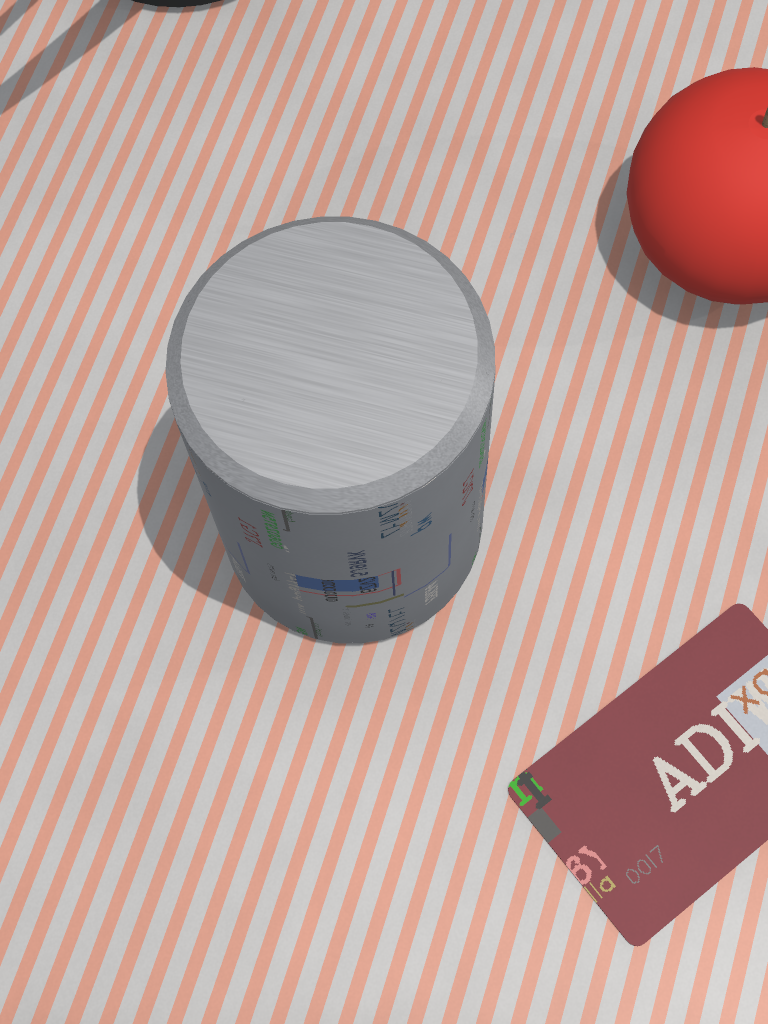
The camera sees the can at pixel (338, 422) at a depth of 33 centimeters.
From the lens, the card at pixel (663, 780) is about 41 centimeters away.
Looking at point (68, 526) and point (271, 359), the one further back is point (68, 526).
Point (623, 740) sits 41 centimeters from the camera.
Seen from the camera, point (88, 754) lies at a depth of 42 centimeters.
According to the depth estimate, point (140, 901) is 40 centimeters from the camera.
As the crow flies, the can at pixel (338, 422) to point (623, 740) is 14 centimeters.
